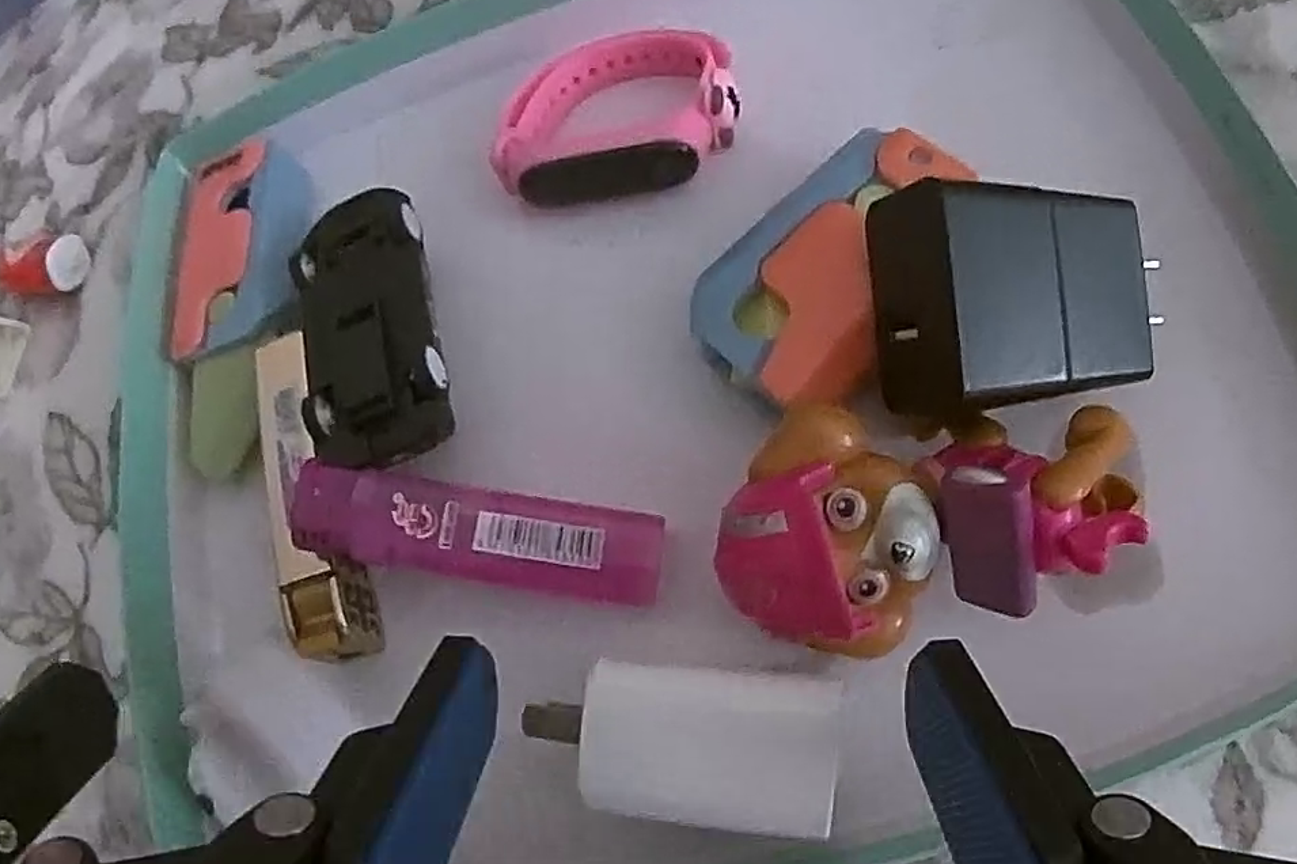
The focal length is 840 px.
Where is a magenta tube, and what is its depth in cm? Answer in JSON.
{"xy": [478, 535], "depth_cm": 16.7}
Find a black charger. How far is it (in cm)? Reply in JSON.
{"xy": [1012, 298], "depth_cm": 14.0}
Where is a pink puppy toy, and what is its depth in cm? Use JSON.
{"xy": [863, 549], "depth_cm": 14.2}
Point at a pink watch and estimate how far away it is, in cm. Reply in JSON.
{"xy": [625, 131], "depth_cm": 19.8}
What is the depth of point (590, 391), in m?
0.196
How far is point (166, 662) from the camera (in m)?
0.176
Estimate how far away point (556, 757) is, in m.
0.171
